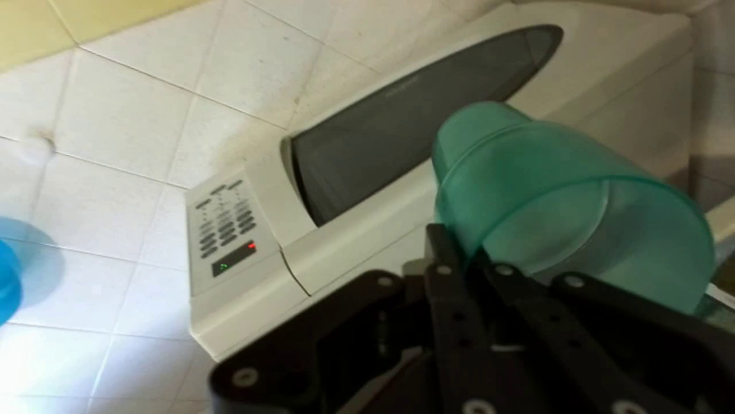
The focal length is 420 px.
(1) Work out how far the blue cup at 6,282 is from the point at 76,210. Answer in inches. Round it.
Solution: approx 4 inches
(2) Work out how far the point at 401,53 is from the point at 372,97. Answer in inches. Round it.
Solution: approx 4 inches
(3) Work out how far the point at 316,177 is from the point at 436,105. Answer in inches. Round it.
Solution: approx 5 inches
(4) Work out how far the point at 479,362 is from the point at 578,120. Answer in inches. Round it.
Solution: approx 12 inches
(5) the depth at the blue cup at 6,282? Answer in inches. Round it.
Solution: About 17 inches.
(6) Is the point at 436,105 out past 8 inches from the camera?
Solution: Yes
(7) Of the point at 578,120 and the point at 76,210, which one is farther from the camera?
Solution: The farther one is the point at 76,210.
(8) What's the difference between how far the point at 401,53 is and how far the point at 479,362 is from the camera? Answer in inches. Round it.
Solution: 18 inches behind.
